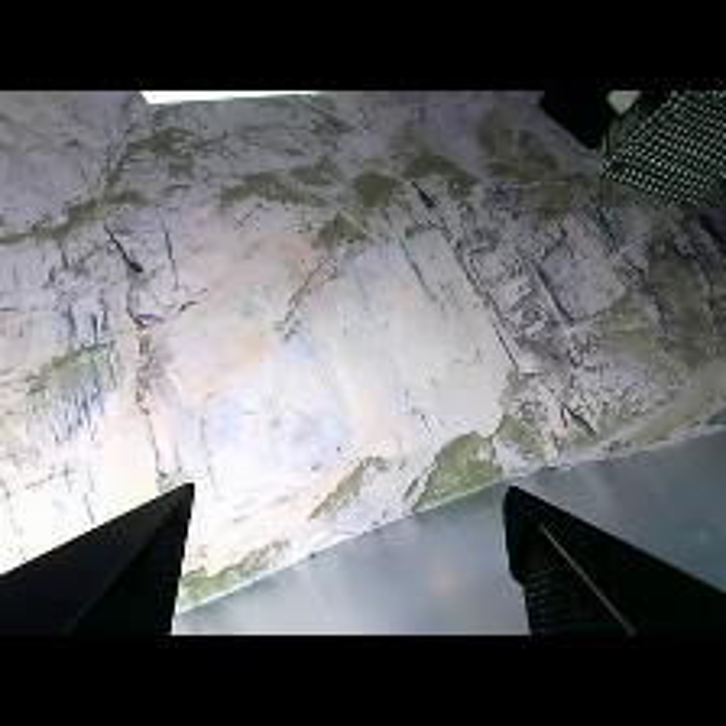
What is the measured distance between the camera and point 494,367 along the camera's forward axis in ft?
1.910

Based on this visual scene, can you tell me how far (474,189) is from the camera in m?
0.645

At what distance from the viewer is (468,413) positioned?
1.854 ft

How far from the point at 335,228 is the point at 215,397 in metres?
0.170

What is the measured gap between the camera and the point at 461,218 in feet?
2.061

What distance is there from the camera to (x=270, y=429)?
0.515m

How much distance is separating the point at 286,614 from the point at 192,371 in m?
0.167

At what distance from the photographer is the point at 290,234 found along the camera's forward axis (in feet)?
1.903

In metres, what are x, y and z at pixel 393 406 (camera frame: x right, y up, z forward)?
(0.039, -0.022, 0.548)

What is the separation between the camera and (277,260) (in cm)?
56.7

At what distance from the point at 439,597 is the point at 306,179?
32.7cm

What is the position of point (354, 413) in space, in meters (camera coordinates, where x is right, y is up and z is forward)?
(0.011, -0.026, 0.537)

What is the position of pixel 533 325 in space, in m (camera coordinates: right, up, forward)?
(0.151, 0.039, 0.604)

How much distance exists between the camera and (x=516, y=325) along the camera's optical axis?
1.971ft

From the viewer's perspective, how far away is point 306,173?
2.003 feet

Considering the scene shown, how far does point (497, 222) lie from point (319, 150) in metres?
0.156

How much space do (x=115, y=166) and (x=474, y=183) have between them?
0.288 meters

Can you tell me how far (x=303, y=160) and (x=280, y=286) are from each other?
0.401 ft
